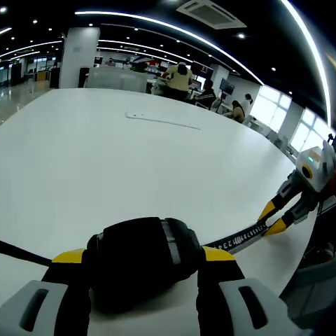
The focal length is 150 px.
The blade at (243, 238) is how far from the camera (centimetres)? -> ~19.3 centimetres.
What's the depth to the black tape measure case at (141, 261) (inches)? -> ~2.5 inches.
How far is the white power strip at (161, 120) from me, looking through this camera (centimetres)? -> ~52.1 centimetres.
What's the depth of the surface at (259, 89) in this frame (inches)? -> ~194.3 inches.
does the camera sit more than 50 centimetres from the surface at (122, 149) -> No.
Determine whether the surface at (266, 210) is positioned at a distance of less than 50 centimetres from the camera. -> Yes.
